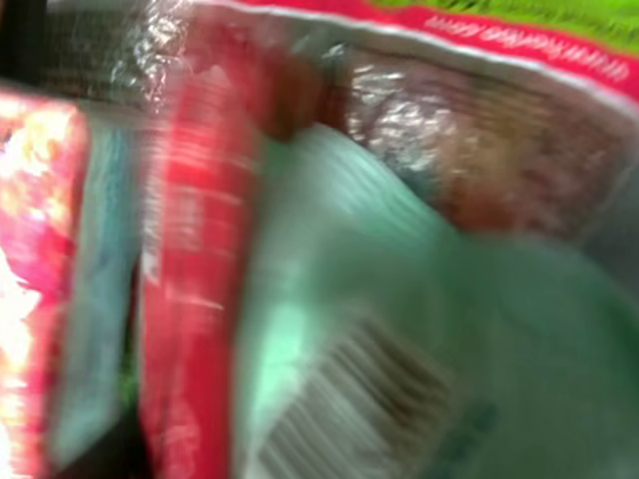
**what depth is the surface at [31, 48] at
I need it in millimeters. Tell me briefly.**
From the lens, the surface at [31, 48] is about 100 millimeters away.

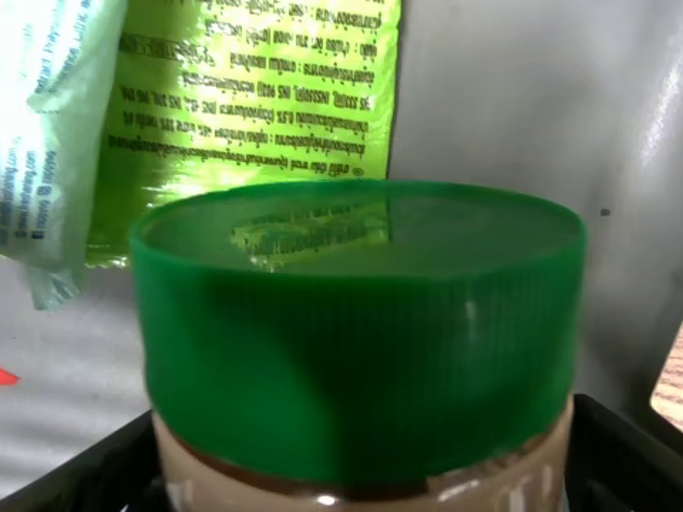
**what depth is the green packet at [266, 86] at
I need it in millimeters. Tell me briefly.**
From the lens, the green packet at [266, 86] is about 91 millimeters away.

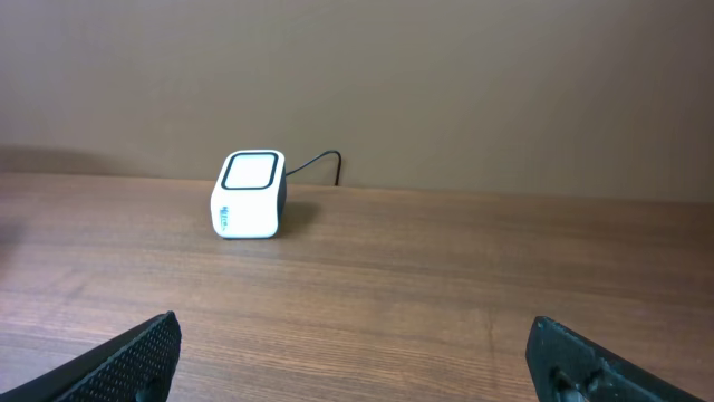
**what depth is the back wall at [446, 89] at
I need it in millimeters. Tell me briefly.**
From the lens, the back wall at [446, 89] is about 547 millimeters away.

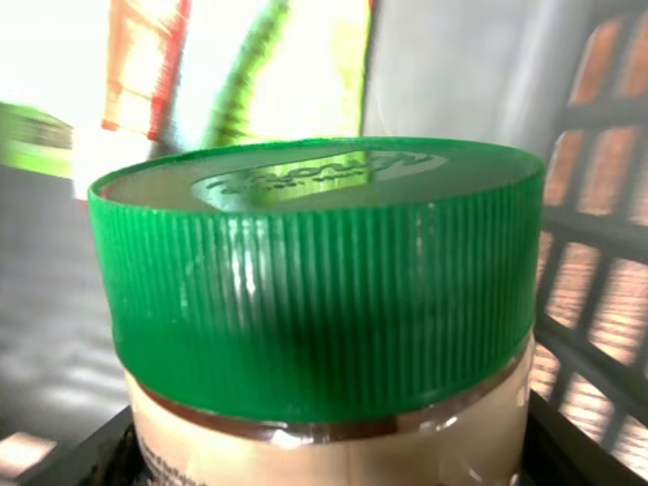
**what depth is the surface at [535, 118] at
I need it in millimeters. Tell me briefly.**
From the lens, the surface at [535, 118] is about 165 millimeters away.

